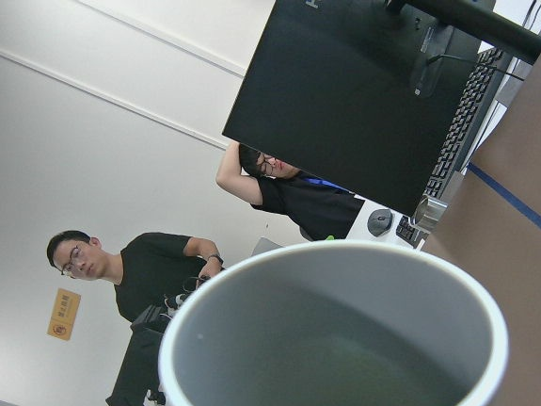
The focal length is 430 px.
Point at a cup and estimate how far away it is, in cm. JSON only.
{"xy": [358, 346], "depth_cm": 15.9}
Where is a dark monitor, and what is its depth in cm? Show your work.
Position in the image: (348, 98)
Edges: (257, 47), (449, 126)
Span in pixels = √((449 − 257)² + (126 − 47)²) = 208 px
Physical span ≈ 31.3 cm
Distance from the camera = focal length × physical span ÷ span in pixels = 430 × 31.3 ÷ 208 = 64.7 cm
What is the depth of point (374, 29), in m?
0.64
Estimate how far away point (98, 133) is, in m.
2.52
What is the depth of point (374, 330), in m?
0.15
